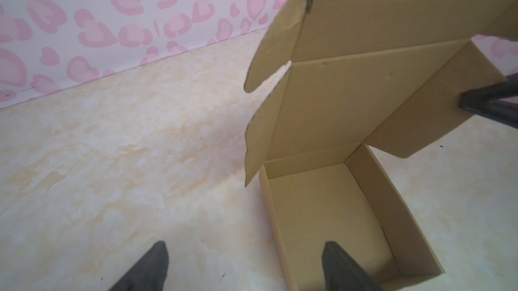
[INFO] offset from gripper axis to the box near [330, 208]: Right by 12.3 cm, down by 12.4 cm
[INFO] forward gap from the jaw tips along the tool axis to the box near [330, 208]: 15.0 cm
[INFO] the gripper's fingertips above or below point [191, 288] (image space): Above
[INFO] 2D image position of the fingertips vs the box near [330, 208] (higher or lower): Lower
